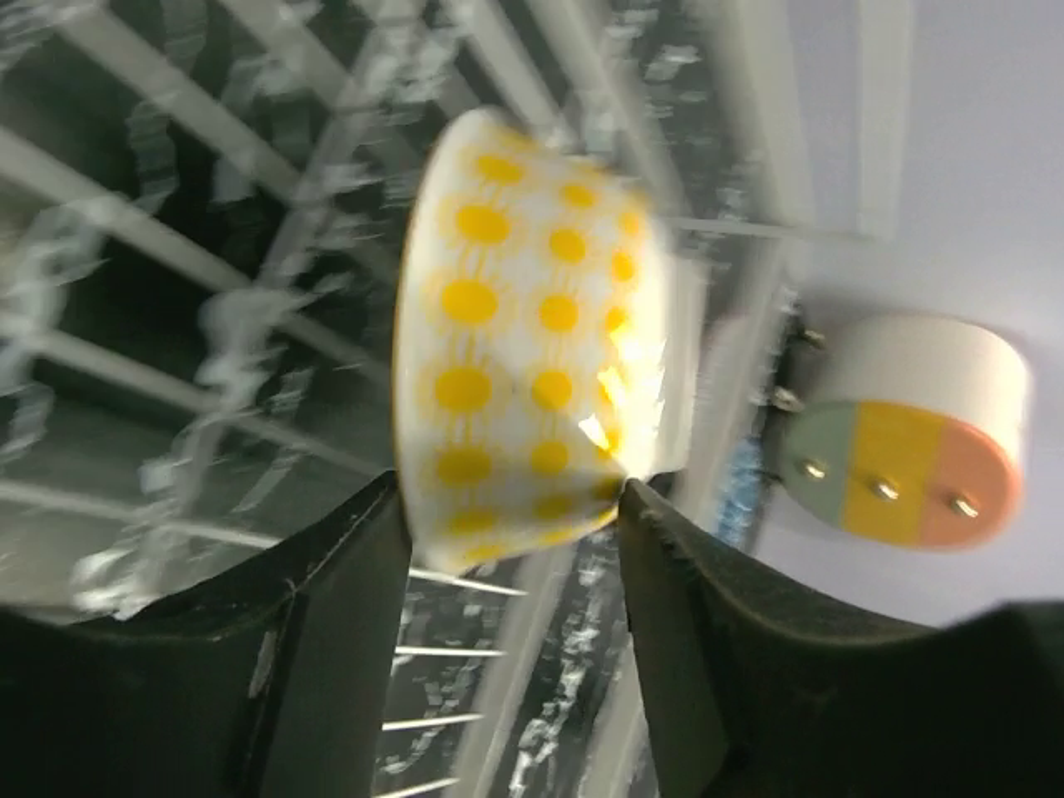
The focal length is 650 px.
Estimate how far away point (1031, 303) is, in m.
0.645
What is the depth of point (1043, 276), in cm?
60.2
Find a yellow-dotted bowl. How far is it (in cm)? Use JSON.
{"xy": [532, 316], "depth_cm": 12.7}
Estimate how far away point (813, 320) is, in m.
0.835
